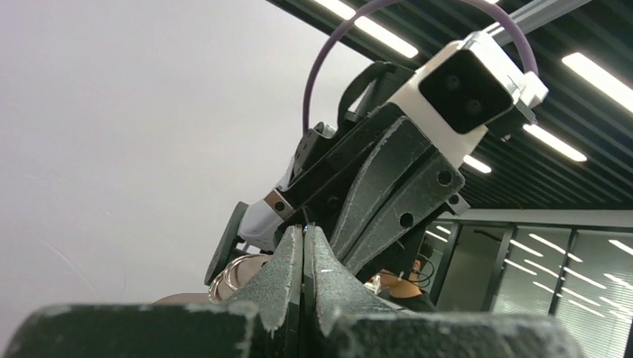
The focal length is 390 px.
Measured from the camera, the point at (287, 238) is 13 cm away.
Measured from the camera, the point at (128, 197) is 76 cm away.
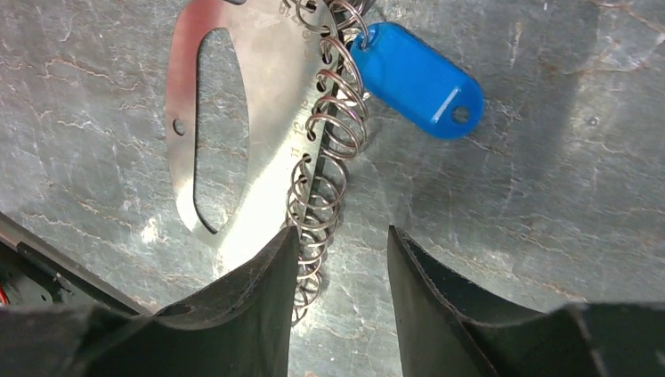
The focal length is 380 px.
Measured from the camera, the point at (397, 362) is 19 cm away.
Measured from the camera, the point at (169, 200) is 21 cm away.
